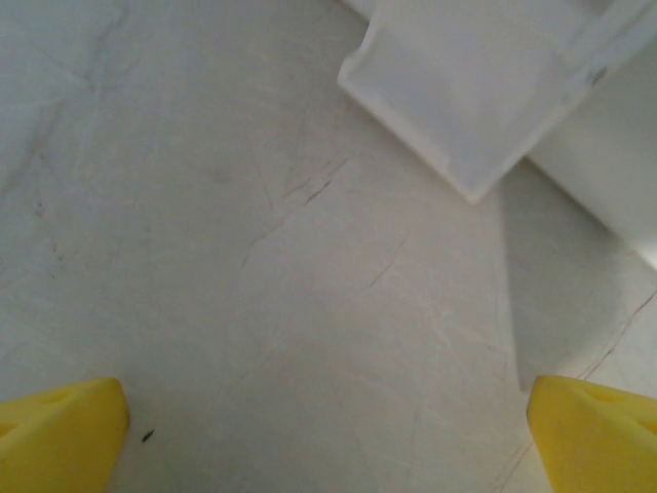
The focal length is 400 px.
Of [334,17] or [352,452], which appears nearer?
[352,452]

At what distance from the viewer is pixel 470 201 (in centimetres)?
10.5

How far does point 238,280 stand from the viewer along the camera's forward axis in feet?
0.334

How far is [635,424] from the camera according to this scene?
0.068m

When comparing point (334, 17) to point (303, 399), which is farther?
point (334, 17)

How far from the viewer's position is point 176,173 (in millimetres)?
108

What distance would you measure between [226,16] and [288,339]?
0.315ft

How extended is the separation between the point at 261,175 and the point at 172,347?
0.049m

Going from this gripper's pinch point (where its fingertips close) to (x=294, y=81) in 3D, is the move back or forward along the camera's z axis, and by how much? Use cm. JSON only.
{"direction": "forward", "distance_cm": 2.2}

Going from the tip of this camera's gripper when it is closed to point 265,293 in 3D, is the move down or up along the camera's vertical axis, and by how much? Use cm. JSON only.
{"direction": "up", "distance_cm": 2.4}

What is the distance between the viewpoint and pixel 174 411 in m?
0.094

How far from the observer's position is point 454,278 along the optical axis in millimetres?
103

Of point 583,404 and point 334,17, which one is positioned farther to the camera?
point 334,17

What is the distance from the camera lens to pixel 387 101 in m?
0.112

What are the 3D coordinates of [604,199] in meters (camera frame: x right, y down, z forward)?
(0.072, -0.012, 0.102)

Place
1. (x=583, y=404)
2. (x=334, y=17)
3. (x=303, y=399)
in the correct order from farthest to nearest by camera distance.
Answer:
1. (x=334, y=17)
2. (x=303, y=399)
3. (x=583, y=404)

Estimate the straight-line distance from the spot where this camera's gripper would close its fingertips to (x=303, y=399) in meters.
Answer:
0.006

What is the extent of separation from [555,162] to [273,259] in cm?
7.8

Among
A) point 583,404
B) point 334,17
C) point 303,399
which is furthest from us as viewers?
point 334,17

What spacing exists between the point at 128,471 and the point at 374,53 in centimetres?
12.3

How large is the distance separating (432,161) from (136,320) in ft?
0.284

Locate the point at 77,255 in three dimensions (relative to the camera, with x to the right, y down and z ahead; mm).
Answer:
(-63, 2, 102)

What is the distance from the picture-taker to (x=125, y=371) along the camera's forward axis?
0.316 feet

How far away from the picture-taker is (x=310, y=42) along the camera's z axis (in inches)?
4.64

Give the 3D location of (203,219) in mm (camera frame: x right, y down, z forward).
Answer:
(-31, -7, 105)

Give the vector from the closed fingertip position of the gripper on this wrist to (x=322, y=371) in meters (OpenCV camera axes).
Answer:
(-0.001, -0.005, 0.004)

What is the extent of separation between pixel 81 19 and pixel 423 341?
134 mm
